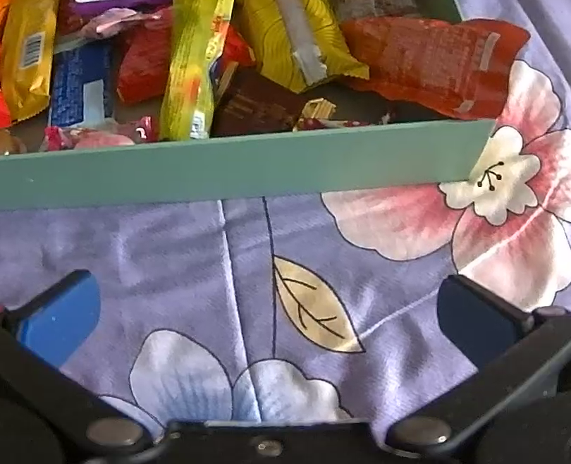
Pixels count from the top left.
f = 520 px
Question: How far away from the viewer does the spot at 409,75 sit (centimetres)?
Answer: 25.5

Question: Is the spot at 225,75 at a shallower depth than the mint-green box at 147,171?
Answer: No

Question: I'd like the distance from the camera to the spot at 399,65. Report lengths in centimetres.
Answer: 26.0

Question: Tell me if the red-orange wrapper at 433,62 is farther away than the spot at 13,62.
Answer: No

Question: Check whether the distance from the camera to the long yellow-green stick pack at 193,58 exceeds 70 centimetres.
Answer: No

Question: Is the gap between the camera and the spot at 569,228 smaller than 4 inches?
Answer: No

